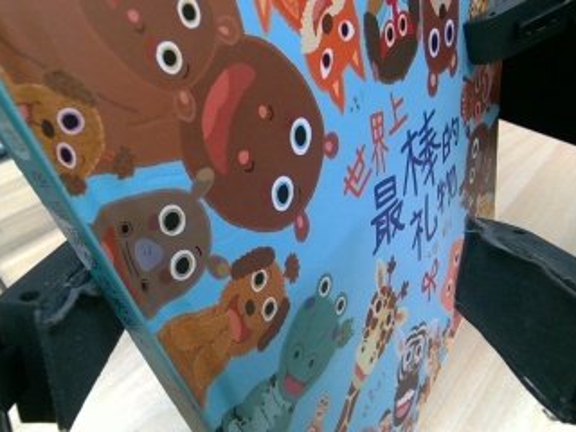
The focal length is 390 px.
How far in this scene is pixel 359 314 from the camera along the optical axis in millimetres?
150

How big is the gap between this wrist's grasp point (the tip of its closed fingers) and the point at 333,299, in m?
0.03

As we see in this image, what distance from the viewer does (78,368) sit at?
69mm

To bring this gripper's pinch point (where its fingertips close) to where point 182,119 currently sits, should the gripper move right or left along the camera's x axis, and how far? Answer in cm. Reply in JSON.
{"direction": "left", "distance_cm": 2.2}

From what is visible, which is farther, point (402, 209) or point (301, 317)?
point (402, 209)

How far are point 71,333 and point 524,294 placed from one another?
83 millimetres

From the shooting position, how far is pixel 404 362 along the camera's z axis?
193 mm

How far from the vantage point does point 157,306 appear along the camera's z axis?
7.1 centimetres

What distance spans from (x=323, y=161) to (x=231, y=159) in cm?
3.4

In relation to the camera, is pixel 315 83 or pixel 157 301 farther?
pixel 315 83

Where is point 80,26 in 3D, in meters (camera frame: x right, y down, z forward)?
(-0.031, -0.028, 0.056)

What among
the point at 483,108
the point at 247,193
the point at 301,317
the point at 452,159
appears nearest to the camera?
the point at 247,193

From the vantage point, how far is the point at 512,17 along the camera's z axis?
0.594 ft

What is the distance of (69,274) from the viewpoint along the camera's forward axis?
6.9cm

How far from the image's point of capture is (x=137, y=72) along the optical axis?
2.51 inches

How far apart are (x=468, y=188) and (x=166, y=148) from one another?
0.665ft

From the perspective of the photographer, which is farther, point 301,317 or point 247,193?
point 301,317

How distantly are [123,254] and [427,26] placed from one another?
152 mm

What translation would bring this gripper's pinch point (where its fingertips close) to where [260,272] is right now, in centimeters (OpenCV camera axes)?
(-0.9, 0.6, -2.3)

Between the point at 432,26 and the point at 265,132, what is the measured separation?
0.12m

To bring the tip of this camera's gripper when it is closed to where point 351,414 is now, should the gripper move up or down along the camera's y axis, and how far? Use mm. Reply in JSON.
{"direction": "down", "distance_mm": 72}

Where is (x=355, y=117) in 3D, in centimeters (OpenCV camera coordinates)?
(2.0, -3.0, 12.2)

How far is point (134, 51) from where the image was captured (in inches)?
2.47

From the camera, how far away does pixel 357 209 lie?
134 millimetres

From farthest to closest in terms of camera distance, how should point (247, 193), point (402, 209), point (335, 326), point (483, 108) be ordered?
point (483, 108) > point (402, 209) > point (335, 326) > point (247, 193)

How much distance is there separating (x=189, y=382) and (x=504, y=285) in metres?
0.07

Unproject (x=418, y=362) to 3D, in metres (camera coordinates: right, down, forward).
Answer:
(0.067, 0.076, 0.205)
